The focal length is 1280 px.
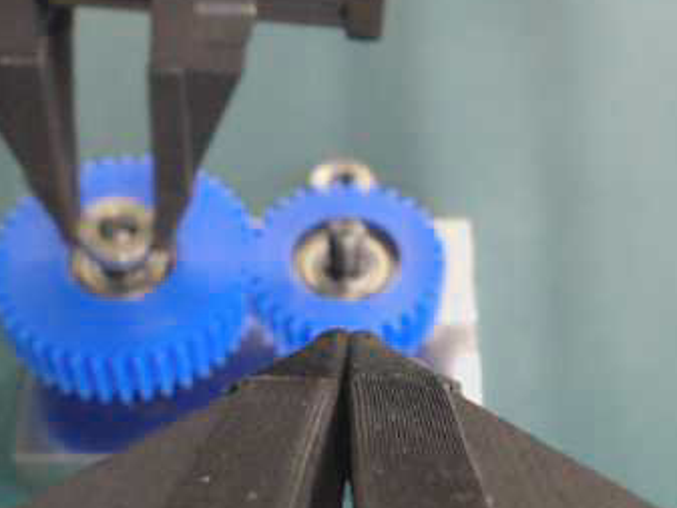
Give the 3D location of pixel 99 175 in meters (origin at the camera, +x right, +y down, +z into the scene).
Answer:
(-0.079, -0.026, 0.426)

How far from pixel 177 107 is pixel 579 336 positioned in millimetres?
200

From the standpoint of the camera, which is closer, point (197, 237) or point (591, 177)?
point (197, 237)

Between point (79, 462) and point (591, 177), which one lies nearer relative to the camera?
point (79, 462)

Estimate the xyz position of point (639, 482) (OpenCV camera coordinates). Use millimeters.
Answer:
(102, 78, 427)

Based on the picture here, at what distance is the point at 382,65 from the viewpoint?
1.821 ft

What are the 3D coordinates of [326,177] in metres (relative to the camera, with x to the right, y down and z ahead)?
(-0.005, -0.030, 0.508)

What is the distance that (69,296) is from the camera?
394mm

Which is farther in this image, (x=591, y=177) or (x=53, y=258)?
(x=591, y=177)

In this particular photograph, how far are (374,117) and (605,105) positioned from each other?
98 mm

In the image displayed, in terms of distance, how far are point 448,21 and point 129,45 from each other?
0.462 ft

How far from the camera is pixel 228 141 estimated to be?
0.53 metres

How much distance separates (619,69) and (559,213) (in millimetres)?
89

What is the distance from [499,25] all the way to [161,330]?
256 millimetres

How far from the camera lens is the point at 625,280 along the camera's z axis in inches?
18.95

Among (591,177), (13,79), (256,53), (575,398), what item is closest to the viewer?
(13,79)

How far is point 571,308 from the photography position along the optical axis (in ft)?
1.55

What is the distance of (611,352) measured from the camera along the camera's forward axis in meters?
0.46

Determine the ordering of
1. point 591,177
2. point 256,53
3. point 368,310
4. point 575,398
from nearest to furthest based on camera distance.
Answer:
point 368,310
point 575,398
point 591,177
point 256,53

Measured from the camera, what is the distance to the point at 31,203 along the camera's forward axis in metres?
0.42

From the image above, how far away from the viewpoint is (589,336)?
0.47 m

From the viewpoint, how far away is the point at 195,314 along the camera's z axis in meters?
0.39

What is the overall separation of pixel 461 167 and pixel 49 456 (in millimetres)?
205
